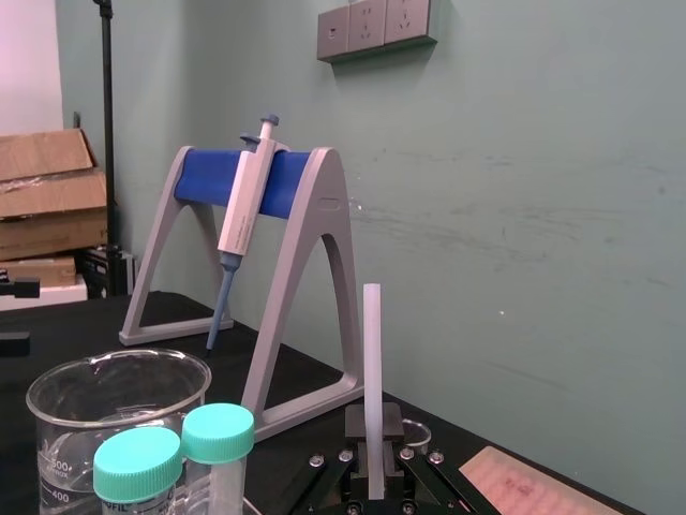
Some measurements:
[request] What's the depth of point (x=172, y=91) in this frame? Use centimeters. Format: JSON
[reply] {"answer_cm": 137.3}
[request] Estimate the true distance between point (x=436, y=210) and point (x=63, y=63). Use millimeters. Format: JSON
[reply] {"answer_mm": 2332}
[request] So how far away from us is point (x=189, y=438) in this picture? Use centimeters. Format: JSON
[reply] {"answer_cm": 19.3}
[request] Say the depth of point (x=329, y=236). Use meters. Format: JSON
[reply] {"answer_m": 0.413}
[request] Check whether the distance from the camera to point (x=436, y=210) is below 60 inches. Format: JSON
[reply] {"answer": true}
